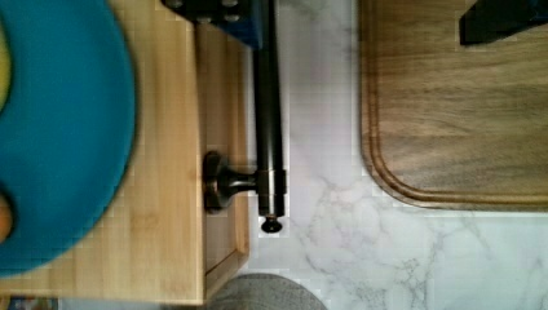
the handle @ <269, 123> range from camera = 30 cm
depth at the spot at <505, 58> = 34 cm
depth to the spot at <8, 216> = 27 cm
the spot at <12, 47> depth (from camera) = 28 cm
camera-to-spot at <32, 260> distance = 27 cm
lens-to-spot at <269, 171> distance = 30 cm
closest between the spot at <481, 212> and the spot at <210, 195> = the spot at <210, 195>
distance the handle @ <269, 123> to the spot at <8, 216> = 19 cm
